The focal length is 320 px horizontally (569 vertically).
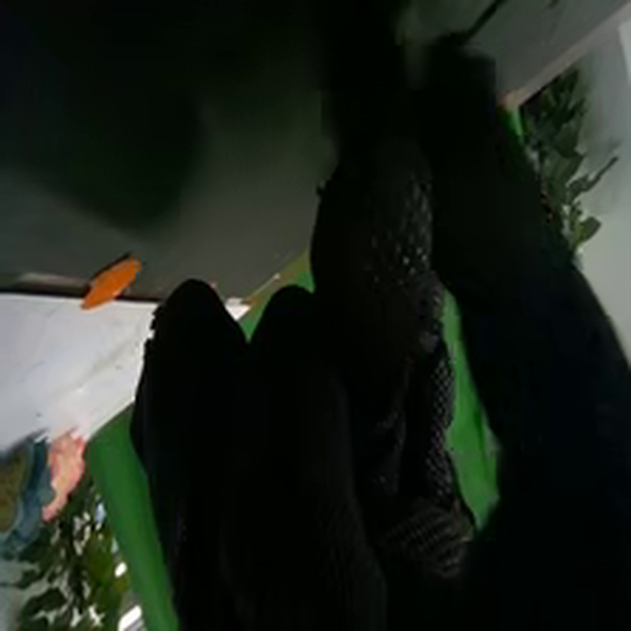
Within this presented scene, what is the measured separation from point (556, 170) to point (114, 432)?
3069 millimetres

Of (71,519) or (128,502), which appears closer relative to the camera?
(128,502)

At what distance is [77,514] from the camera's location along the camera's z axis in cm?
264.0

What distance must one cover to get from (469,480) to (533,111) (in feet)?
6.463

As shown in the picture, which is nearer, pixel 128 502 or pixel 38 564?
pixel 128 502

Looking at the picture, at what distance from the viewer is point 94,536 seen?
266.9 centimetres

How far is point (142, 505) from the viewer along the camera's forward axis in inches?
53.39

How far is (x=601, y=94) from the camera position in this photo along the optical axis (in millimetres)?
2300

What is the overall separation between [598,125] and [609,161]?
174 millimetres

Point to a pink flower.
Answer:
(66, 469)

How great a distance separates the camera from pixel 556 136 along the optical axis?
8.005ft

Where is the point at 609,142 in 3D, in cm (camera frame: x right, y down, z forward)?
(214.3, -70.8, 232.4)

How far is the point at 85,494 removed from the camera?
266.8 cm

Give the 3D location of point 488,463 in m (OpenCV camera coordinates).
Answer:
(0.739, 0.367, 1.373)

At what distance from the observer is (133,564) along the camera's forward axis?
135.1 cm

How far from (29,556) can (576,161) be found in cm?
458.3

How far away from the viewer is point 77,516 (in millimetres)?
2641

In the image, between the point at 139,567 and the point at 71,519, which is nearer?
the point at 139,567
